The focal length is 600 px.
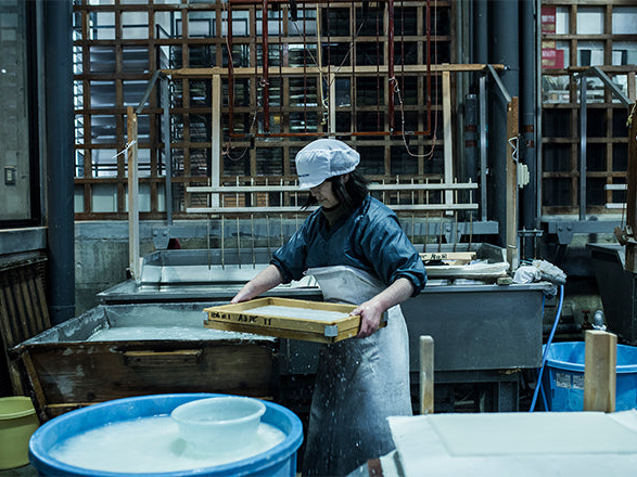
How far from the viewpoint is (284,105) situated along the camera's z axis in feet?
17.3

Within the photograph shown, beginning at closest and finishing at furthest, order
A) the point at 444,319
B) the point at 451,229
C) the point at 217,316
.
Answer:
the point at 217,316, the point at 444,319, the point at 451,229

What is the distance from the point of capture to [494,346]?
129 inches

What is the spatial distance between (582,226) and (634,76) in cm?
155

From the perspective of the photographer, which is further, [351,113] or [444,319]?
[351,113]

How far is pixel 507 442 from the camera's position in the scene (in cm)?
137

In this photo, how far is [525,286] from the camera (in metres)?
3.24

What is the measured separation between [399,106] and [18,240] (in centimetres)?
315

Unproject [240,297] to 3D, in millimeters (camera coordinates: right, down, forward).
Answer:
(-326, 247, 2512)

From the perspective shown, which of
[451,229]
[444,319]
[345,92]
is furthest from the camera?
[345,92]

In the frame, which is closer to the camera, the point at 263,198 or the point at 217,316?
the point at 217,316

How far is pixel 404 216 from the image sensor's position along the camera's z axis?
5.02m

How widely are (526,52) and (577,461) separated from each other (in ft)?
14.6

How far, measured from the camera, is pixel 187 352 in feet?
8.14

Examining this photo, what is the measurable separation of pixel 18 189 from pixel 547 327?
443 centimetres

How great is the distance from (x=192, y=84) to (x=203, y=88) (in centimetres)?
10

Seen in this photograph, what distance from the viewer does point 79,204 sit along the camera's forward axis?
540 centimetres

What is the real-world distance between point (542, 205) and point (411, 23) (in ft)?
6.56

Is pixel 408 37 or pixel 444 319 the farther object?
pixel 408 37

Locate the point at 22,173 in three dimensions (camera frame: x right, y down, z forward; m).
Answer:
(-2.25, -0.49, 4.59)

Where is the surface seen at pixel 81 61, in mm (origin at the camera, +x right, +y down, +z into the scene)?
(-2074, -1556, 5306)

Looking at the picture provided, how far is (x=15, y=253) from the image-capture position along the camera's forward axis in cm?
420

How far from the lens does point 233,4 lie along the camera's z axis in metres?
4.69
